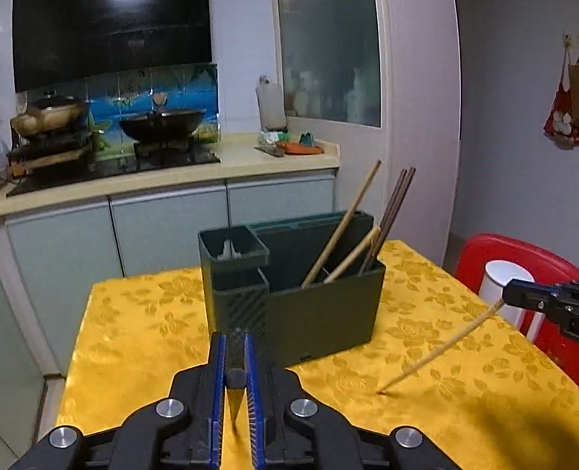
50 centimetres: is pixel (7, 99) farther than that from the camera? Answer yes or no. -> Yes
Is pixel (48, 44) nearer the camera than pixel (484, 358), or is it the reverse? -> Pixel (484, 358)
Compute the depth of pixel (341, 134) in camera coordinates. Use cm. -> 110 centimetres
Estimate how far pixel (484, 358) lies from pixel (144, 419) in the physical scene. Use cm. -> 48 centimetres
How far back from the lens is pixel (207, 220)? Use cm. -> 104 centimetres
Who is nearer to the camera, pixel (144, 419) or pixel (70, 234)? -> Pixel (144, 419)
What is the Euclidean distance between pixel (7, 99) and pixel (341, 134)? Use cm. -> 142 centimetres
